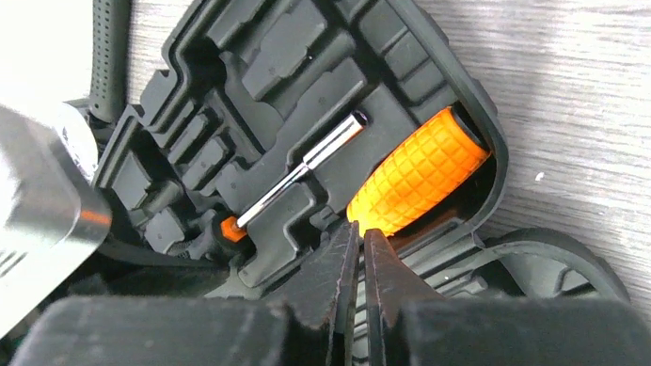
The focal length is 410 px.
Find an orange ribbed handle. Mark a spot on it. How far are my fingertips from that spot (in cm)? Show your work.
Where the fingertips would meet: pixel (359, 234), depth ≈ 14.9 cm
Orange ribbed handle: pixel (439, 156), depth ≈ 14.5 cm
Ahead = object depth - fingertip depth = 14.5 - 14.9 = -0.4 cm
Right of the fingertips ≈ 2.9 cm
Down from the fingertips ≈ -2.8 cm
Distance = √(ahead² + right² + down²) = √((-0.4)² + 2.9² + (-2.8)²) = 4.1 cm
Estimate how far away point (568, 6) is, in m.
0.14
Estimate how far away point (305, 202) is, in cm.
19.1
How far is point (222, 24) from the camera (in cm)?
18.4
